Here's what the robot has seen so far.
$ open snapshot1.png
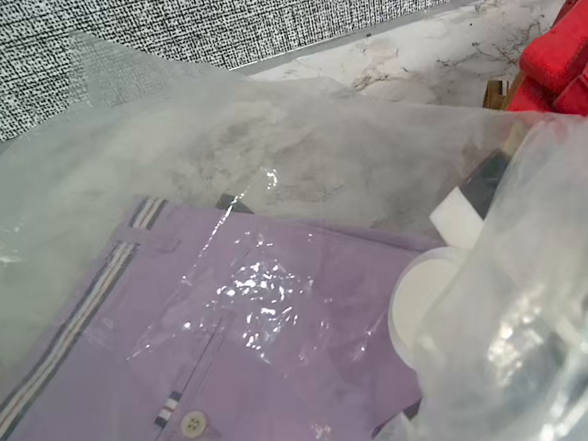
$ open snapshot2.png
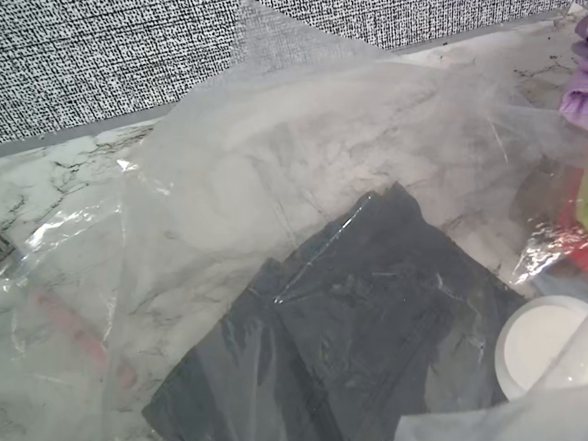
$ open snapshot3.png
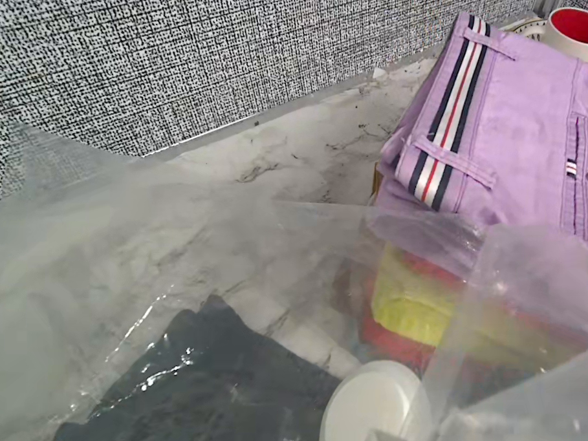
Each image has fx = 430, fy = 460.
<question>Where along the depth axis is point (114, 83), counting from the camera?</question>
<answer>Looks like 0.484 metres.</answer>
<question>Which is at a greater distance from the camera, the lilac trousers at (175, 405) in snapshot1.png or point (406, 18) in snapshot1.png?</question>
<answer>Looks like point (406, 18) in snapshot1.png.</answer>
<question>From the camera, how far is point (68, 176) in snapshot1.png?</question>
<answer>It's 0.445 metres away.</answer>
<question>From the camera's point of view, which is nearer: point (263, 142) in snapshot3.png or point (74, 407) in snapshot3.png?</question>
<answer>Point (74, 407) in snapshot3.png is closest.</answer>
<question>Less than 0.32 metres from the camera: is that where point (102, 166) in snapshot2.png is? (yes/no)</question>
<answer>no</answer>
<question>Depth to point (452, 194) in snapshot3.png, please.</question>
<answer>Roughly 0.241 metres.</answer>
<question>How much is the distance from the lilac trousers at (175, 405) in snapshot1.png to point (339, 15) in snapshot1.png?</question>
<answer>That's roughly 0.433 metres.</answer>
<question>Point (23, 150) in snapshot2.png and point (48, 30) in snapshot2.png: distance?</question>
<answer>They're about 0.115 metres apart.</answer>
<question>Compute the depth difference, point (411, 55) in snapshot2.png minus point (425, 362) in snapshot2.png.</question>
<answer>The gap is 0.201 metres.</answer>
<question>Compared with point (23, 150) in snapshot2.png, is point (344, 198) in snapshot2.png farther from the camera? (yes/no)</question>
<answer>no</answer>
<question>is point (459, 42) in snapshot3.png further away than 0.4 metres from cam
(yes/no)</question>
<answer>no</answer>
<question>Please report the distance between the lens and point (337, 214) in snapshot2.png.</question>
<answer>The camera is 0.378 metres from point (337, 214) in snapshot2.png.</answer>
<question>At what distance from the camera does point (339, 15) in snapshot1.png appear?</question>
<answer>Looks like 0.520 metres.</answer>
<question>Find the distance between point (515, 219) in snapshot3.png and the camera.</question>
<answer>Maybe 0.235 metres.</answer>
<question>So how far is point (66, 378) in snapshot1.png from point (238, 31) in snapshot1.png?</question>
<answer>Close to 0.357 metres.</answer>
